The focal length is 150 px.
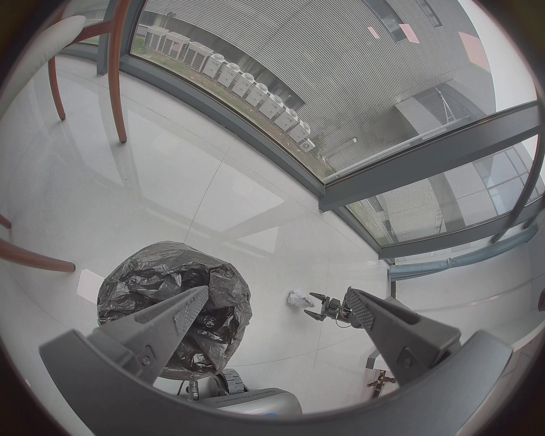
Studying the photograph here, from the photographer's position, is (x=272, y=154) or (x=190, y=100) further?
(x=272, y=154)

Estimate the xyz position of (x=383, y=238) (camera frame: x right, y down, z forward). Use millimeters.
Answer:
(1211, 211, 1368)

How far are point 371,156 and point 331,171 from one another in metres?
0.25

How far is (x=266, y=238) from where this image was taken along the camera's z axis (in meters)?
0.62

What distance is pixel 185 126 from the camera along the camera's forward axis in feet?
1.56

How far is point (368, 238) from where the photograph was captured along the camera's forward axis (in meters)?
1.35

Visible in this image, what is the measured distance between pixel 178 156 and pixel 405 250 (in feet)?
7.08

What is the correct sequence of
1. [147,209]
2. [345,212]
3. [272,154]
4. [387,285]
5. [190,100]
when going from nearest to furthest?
[147,209], [190,100], [272,154], [345,212], [387,285]

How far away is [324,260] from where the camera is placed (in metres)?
0.84

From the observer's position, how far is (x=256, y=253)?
22.41 inches

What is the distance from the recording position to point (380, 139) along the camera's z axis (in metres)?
0.55

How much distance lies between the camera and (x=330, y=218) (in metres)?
0.99

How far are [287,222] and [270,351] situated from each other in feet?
1.91

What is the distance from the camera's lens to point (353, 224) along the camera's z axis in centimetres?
115.3

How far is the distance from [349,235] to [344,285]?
16.39 inches

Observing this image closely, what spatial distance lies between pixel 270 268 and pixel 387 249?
1.73 metres

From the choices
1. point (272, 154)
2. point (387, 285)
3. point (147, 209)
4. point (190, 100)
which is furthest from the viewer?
point (387, 285)

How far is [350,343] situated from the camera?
0.84 meters

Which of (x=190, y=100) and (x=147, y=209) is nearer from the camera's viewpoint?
(x=147, y=209)

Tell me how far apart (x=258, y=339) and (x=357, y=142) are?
980 millimetres

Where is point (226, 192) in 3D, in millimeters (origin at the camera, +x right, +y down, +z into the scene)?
(-175, -102, 544)

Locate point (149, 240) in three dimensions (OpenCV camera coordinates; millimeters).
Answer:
(-345, 60, 334)

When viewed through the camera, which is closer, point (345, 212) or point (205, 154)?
point (205, 154)
